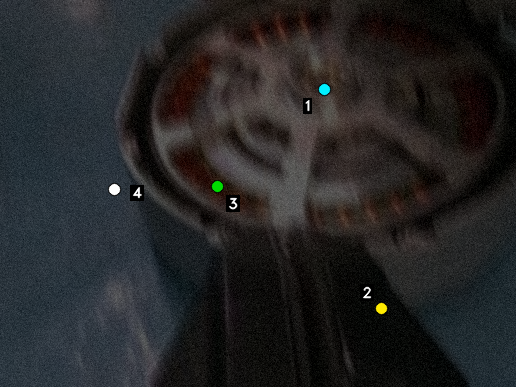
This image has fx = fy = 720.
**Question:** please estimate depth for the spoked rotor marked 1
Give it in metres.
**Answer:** About 0.163 m

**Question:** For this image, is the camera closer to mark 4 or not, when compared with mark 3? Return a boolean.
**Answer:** False

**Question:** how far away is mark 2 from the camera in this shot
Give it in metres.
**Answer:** About 0.076 m

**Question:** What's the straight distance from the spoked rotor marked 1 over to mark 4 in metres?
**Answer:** About 0.071 m

